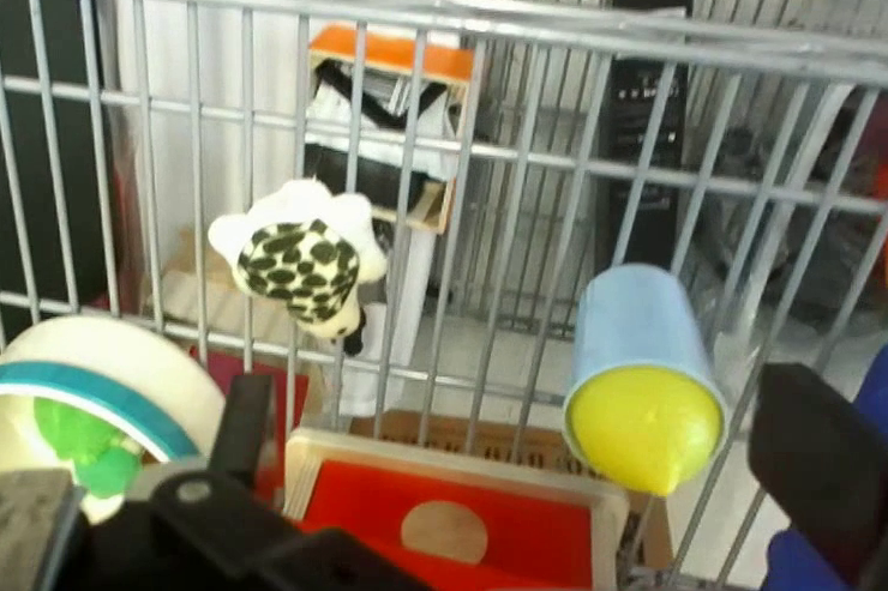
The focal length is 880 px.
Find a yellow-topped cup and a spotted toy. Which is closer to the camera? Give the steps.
Yellow-topped cup: at (649, 356), depth ≈ 26.0 cm
Spotted toy: at (299, 259), depth ≈ 30.1 cm
Comparison: 26.0 < 30.1
Closer to the camera: yellow-topped cup
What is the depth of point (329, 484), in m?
0.371
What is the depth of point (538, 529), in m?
0.362
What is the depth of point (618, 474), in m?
0.265
